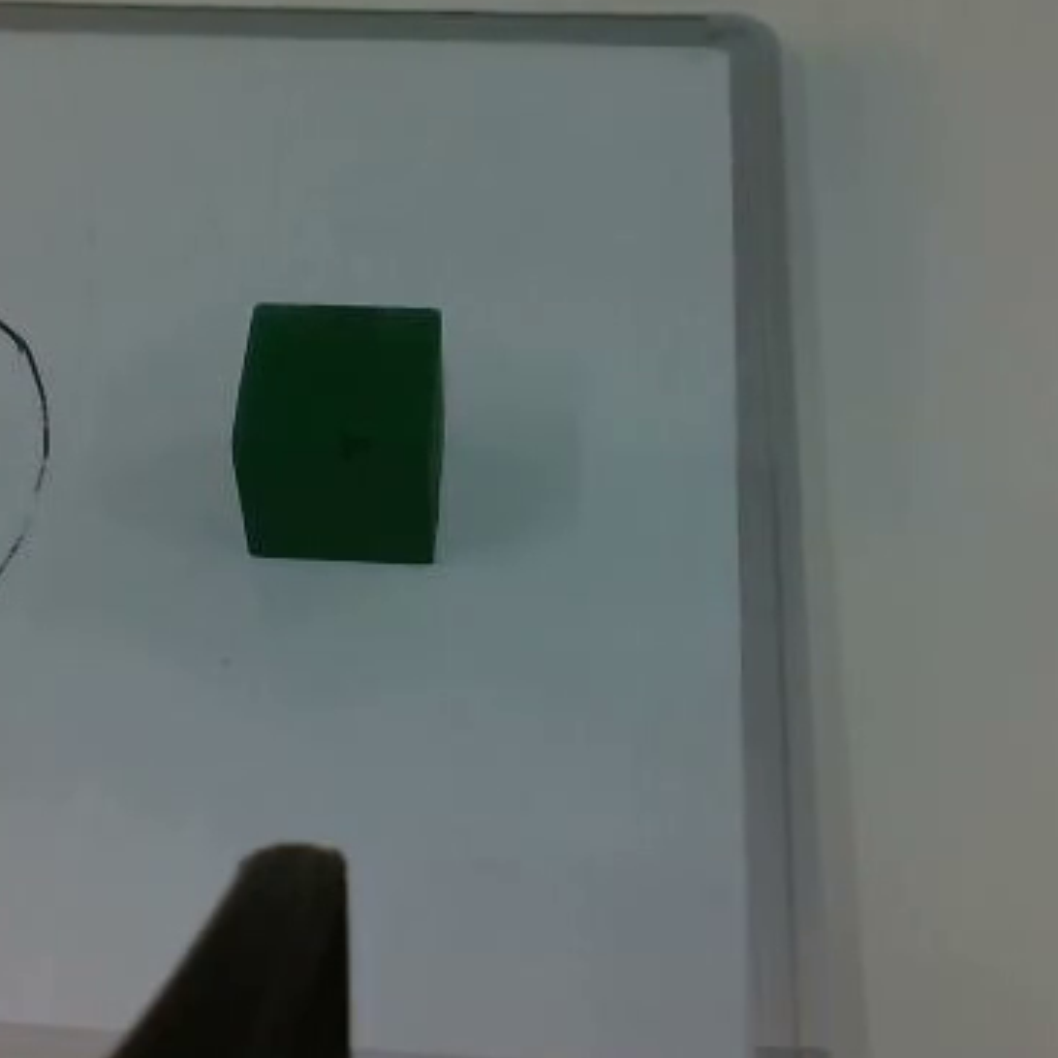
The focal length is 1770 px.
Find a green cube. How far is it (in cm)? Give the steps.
Location: (341, 382)
Endpoints: (332, 560), (343, 305)
Apparent size = sqrt((343 - 332)^2 + (560 - 305)^2) = 255 px
Physical size: about 6.6 cm
Distance = focal length * physical size / apparent size = 1770 * 6.6 / 255 = 45.8 cm
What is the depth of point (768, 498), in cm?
47.4
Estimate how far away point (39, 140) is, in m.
0.58
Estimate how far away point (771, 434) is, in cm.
48.8
